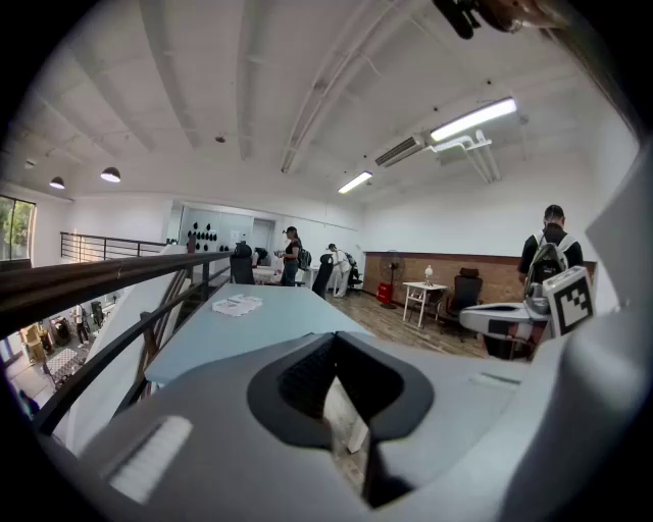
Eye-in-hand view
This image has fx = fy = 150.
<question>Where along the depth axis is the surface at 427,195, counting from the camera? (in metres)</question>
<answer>3.077</answer>
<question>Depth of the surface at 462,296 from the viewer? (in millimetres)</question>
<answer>2126</answer>
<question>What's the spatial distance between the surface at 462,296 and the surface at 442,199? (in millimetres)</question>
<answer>2029</answer>
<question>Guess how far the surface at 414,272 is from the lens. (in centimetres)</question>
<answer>330.1</answer>
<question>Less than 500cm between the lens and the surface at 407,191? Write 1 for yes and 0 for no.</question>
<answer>1</answer>
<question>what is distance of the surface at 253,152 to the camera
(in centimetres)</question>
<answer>327.8</answer>
